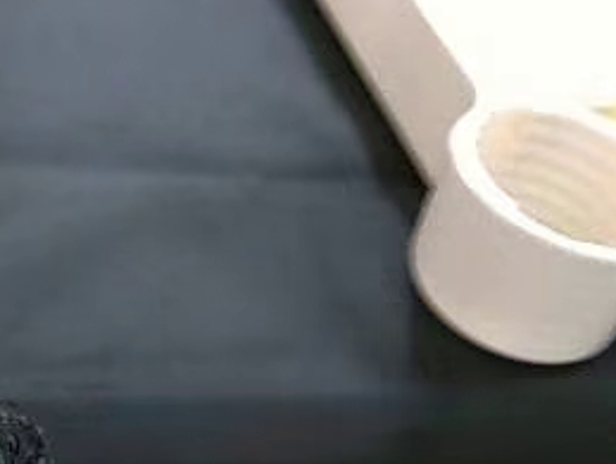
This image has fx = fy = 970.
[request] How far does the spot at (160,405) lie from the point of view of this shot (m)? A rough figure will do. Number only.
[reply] 0.22
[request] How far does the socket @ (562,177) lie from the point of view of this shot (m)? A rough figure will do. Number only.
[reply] 0.25
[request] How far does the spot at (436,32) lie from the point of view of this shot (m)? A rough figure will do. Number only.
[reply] 0.28
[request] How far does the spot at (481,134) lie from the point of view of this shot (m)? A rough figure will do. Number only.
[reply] 0.24
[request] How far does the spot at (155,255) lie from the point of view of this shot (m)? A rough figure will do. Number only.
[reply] 0.25
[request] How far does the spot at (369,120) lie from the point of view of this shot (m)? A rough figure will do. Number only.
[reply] 0.31
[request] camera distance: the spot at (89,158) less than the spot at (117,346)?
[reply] nope
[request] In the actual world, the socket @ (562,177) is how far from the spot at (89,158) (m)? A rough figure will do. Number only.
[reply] 0.13
